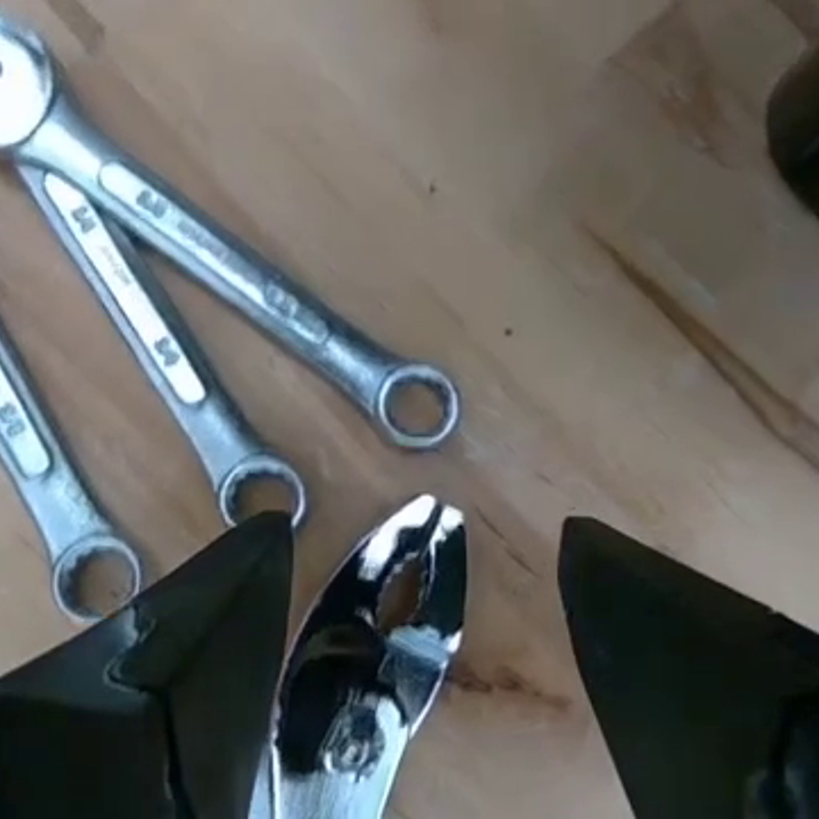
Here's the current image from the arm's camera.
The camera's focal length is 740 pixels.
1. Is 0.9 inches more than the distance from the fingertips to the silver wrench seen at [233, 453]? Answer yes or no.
No.
